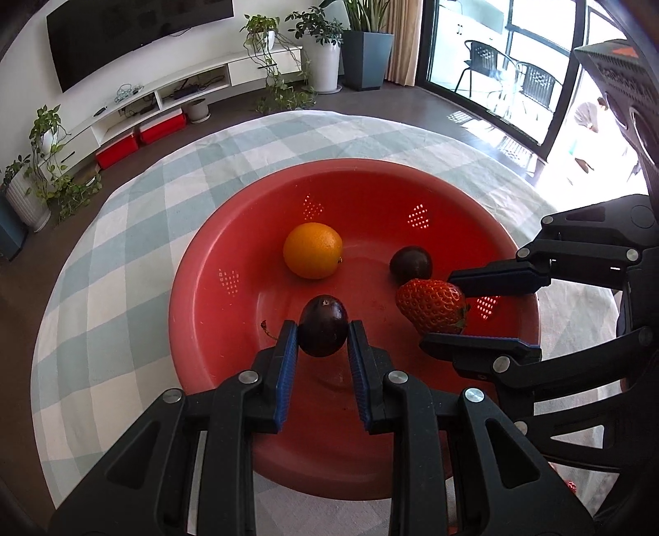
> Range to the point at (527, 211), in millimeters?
about 227 mm
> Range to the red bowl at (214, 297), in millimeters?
about 129 mm
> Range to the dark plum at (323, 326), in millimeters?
about 116 mm
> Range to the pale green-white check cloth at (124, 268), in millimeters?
about 189 mm
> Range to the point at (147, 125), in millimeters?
about 1267 mm
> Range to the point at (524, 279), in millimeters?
about 95 mm
